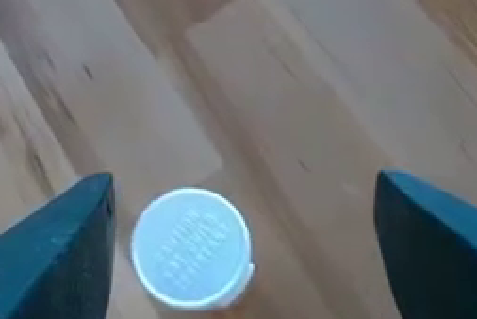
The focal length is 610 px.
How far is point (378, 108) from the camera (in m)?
0.206
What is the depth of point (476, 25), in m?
0.213
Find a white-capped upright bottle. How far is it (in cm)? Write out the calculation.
Pixel: (189, 250)
Edge pixels: (192, 187), (192, 310)
Size in the image = 310 - 187 = 123 px
Physical size ≈ 2.6 cm
Distance = focal length * physical size / size in the image = 610 * 2.6 / 123 = 12.9 cm
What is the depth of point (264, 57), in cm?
21.8
